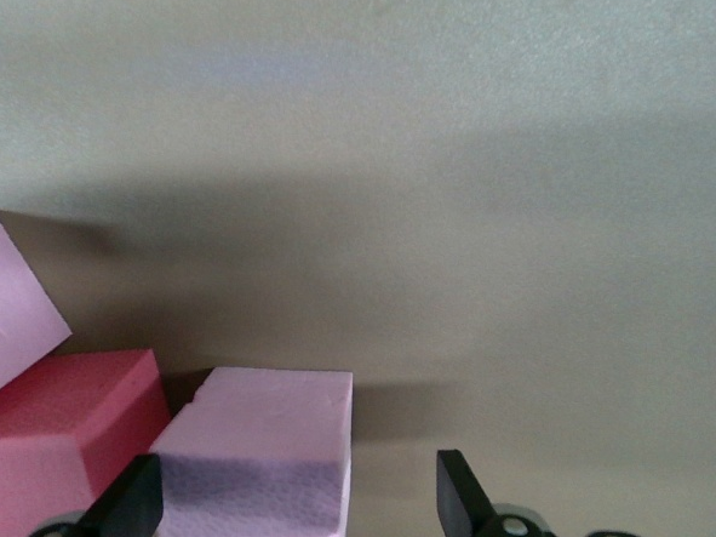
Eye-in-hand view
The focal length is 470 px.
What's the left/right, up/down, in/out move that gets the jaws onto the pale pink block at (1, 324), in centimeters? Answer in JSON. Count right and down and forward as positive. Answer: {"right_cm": -11.0, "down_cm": -4.5, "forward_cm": 1.2}
